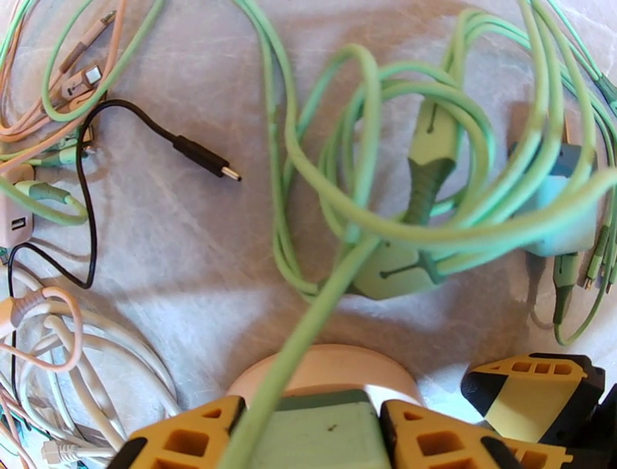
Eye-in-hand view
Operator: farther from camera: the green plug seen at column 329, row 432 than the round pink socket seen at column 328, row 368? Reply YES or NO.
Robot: NO
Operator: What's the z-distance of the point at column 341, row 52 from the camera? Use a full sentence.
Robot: Relative to the camera, the point at column 341, row 52 sits at a depth of 9.9 centimeters.
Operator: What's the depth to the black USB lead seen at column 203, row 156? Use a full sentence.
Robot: The depth of the black USB lead seen at column 203, row 156 is 11.1 centimeters.
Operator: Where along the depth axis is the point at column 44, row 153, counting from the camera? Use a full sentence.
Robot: In this image, the depth of the point at column 44, row 153 is roughly 11.0 centimeters.
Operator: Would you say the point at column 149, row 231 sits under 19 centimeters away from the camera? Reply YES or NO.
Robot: YES
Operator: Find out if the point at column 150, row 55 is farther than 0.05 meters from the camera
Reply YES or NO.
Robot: YES
